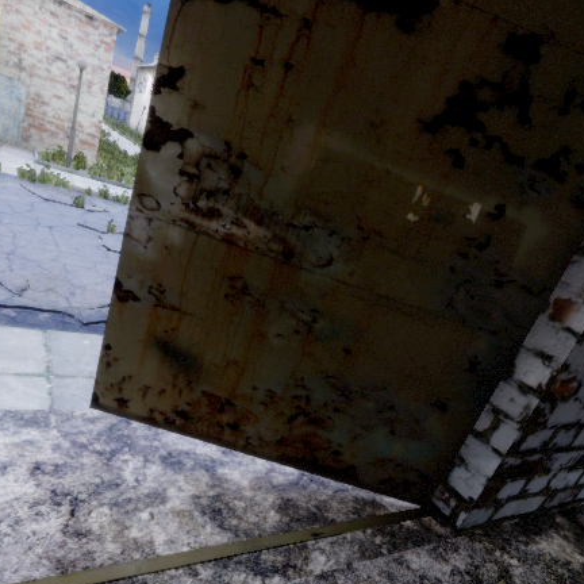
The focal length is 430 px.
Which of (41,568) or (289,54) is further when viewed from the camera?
(289,54)

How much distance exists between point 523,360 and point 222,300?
2.13 metres

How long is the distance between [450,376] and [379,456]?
837mm

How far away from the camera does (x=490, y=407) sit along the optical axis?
311cm

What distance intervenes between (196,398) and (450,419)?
1.92m

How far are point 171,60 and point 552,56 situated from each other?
6.99 feet

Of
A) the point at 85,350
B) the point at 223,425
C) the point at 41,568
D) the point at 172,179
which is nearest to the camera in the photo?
the point at 41,568

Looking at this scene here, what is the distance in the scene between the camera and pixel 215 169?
2.76 metres

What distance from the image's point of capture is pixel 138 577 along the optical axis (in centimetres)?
206

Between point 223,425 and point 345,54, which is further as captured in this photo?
point 223,425

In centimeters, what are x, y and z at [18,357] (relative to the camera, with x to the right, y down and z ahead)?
(-270, 67, 420)

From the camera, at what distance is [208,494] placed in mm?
2911

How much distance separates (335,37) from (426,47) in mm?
507

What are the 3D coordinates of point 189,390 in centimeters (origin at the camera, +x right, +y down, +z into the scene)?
(-76, 74, 314)

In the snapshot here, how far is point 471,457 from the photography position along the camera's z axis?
3.15 metres

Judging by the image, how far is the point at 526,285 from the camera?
291 cm

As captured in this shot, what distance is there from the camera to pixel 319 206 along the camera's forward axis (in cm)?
281

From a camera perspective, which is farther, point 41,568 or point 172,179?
point 172,179

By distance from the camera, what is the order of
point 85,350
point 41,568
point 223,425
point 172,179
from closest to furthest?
point 41,568 < point 172,179 < point 223,425 < point 85,350

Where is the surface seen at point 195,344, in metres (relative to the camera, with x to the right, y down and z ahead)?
(-0.69, 0.39, 3.05)

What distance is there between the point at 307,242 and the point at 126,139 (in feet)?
146

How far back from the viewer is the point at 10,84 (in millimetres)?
15050

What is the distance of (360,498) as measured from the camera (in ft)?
10.9
